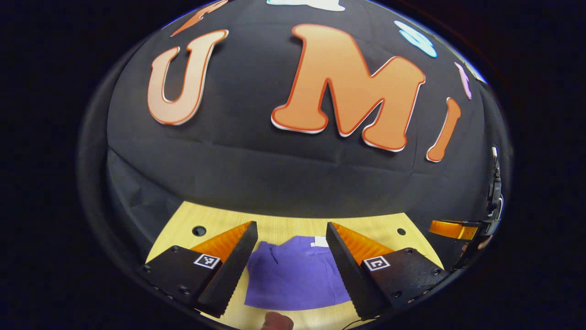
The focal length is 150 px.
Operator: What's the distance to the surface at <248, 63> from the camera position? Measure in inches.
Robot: 8.7
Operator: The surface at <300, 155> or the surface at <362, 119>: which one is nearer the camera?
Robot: surface at <362, 119>
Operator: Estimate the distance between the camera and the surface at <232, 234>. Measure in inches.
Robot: 4.4
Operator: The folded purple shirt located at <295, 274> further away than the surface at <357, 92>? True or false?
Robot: True.
